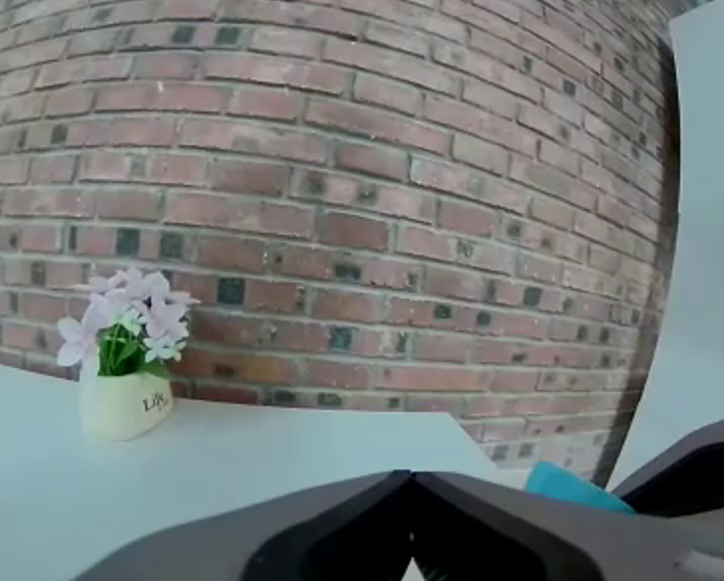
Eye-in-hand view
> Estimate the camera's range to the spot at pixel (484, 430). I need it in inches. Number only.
21.2
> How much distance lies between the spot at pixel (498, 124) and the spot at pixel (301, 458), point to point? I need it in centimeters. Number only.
61.3
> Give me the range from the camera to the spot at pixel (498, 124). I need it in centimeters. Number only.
47.9
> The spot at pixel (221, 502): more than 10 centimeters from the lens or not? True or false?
True
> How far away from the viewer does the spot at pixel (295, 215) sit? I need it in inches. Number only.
17.7
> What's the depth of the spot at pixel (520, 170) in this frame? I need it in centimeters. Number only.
49.4
